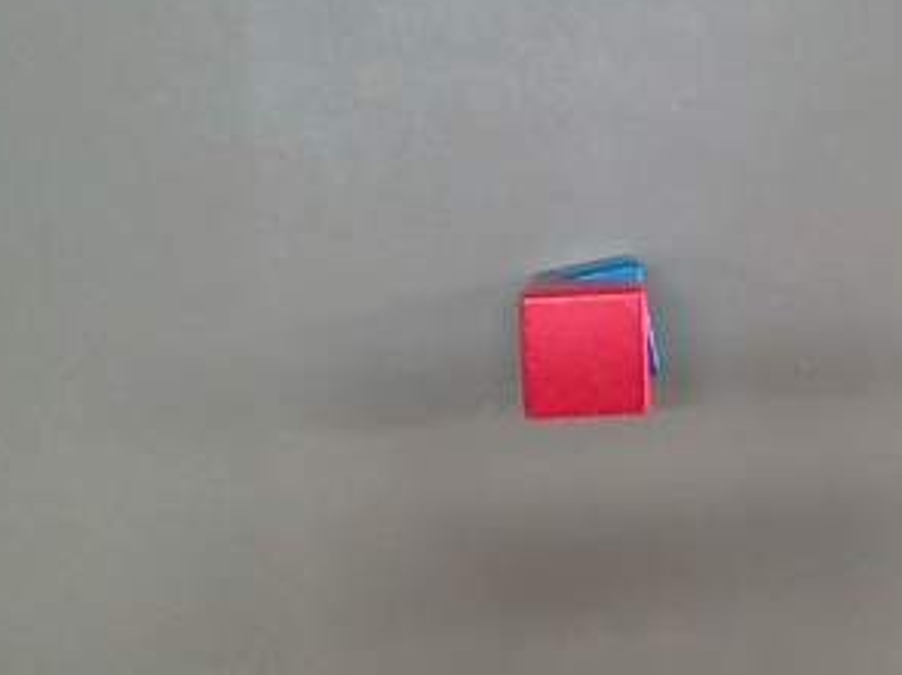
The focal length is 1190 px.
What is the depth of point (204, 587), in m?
0.570
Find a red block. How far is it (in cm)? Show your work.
Position in the image: (581, 332)
Opposite edges: (582, 284), (587, 416)
Size in pixels = sqrt((587 - 582)^2 + (416 - 284)^2) = 132 px
Real size ≈ 5.0 cm
Depth = focal length * real size / size in pixels = 1190 * 5.0 / 132 = 45.1 cm
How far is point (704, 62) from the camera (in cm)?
53.2
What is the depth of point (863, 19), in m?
0.530
